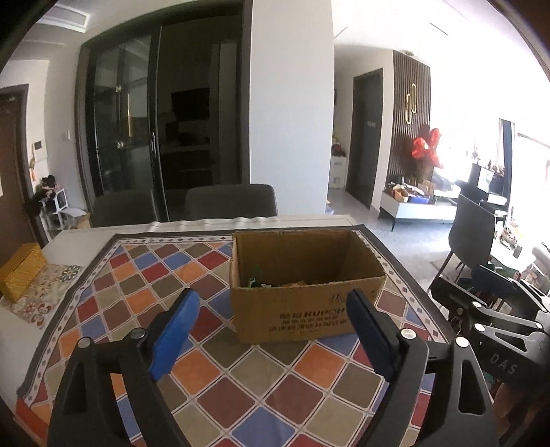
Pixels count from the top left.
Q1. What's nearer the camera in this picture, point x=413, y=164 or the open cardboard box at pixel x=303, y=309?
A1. The open cardboard box at pixel x=303, y=309.

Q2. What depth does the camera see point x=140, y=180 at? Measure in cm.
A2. 148.1 cm.

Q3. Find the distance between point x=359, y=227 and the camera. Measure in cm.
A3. 74.2 cm.

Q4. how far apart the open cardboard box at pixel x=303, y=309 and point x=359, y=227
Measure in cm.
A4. 54.7 cm.

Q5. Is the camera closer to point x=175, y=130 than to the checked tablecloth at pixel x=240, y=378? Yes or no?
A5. No.

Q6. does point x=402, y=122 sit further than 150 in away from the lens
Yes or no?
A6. No.

